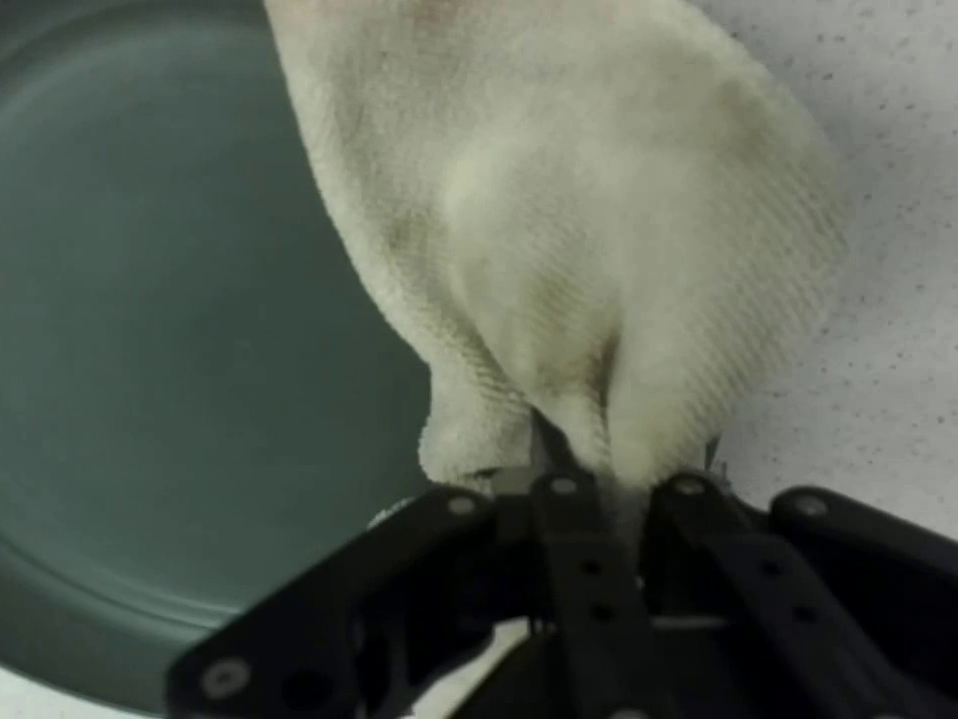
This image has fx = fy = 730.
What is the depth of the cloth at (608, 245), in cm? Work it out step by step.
Physical size ≈ 10.1 cm
Edge pixels: (344, 245), (847, 245)
Size in the image = 847 - 344 = 503 px
Depth = focal length · physical size / size in the image = 730 · 10.1 / 503 = 14.7 cm
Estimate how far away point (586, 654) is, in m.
0.080
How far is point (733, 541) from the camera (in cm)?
10.3
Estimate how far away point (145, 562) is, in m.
0.245
